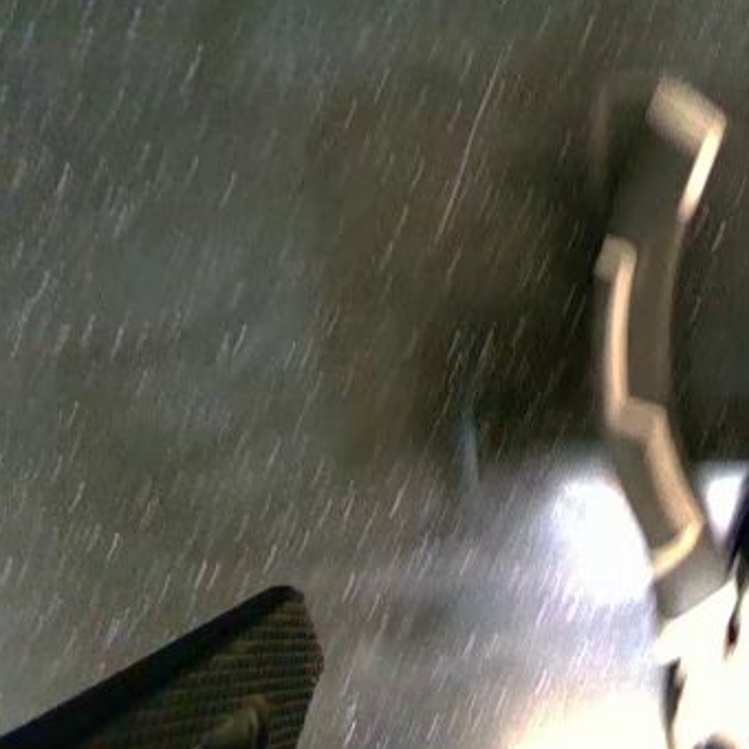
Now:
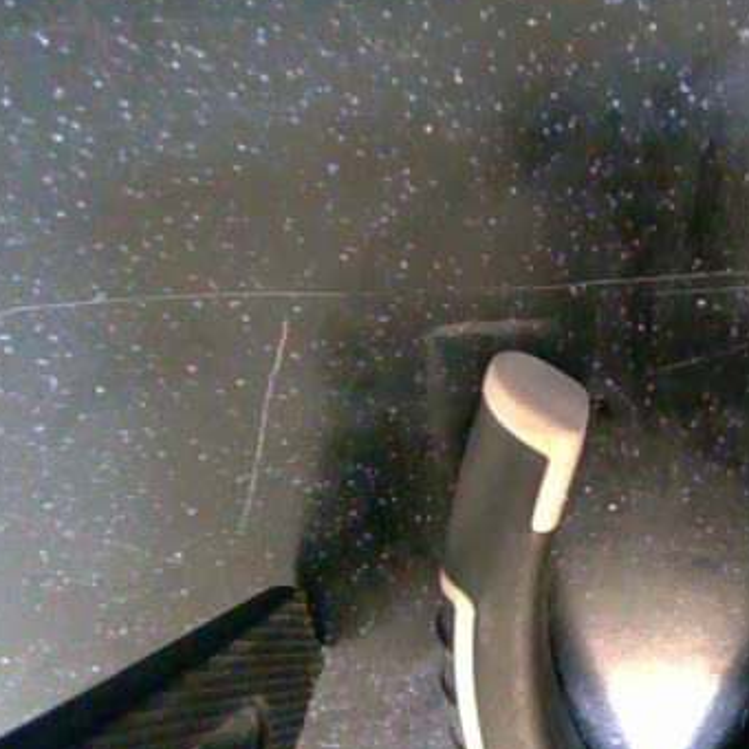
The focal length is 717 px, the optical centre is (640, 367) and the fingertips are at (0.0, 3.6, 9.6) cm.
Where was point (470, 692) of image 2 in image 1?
[625, 327]
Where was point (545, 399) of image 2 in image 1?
[698, 106]
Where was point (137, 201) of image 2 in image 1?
out of view
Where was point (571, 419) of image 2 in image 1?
[713, 127]
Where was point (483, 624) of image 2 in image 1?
[643, 267]
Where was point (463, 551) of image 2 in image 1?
[630, 213]
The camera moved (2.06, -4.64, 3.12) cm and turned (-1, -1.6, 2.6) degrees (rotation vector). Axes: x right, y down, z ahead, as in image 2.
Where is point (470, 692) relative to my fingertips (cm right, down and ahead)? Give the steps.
In image 1: (625, 327)
Lens distortion: small
Corrected for the turn = (625, 327) rotated by (1, 1.6, -2.6) degrees = (643, 315)
Shift in y = 315 - 692 = -377 px
Pixels from centre = 315 - 367 = -52 px
Depth = (focal length * move down - pixels from centre * move ahead) / shift = (717 * (-4.64) - (-52) * 3.12) / (-377) = (-3326.88 - (-162.24)) / (-377) = -3164.64 / (-377) = 8.4 cm
Right of the camera = (x - centre x) * depth / focal length = (470 - 640) * 8.4 / 717 = -2.0 cm
Down from the camera = (y - centre y) * depth / focal length = (692 - 367) * 8.4 / 717 = 3.8 cm
From the fingertips = (right, down, depth) - fingertips = (-2.0, 3.8, 8.4) - (0.0, 3.6, 9.6) = (-2.0, 0.2, -1.2) cm
Between the fingers? yes
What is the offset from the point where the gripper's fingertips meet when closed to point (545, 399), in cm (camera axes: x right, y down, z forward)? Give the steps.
In image 1: (698, 106)
Lens distortion: small
Corrected for the turn = (698, 106) rotated by (1, 1.6, -2.6) degrees = (706, 88)
Shift in y = 88 - 399 = -311 px
Pixels from centre = 88 - 367 = -279 px
Depth = (focal length * move down - pixels from centre * move ahead) / shift = (717 * (-4.64) - (-279) * 3.12) / (-311) = (-3326.88 - (-870.48)) / (-311) = -2456.4 / (-311) = 7.9 cm
Right of the camera = (x - centre x) * depth / focal length = (545 - 640) * 7.9 / 717 = -1.0 cm
Down from the camera = (y - centre y) * depth / focal length = (399 - 367) * 7.9 / 717 = 0.4 cm
From the fingertips = (right, down, depth) - fingertips = (-1.0, 0.4, 7.9) - (0.0, 3.6, 9.6) = (-1.0, -3.2, -1.7) cm
Between the fingers? no
